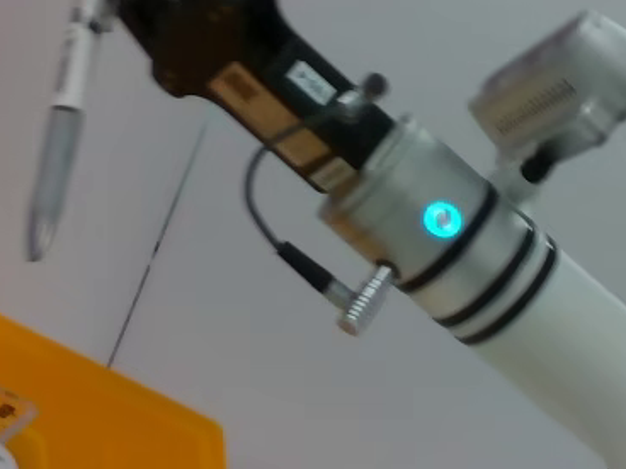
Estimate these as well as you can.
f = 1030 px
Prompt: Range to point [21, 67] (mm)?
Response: 620 millimeters

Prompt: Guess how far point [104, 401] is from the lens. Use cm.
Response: 52.0 centimeters

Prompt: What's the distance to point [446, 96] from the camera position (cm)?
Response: 82.3 centimeters

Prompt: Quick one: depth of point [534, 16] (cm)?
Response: 80.9 centimeters

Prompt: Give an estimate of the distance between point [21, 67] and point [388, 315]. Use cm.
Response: 34.9 centimeters

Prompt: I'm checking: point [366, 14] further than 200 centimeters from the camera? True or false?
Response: False

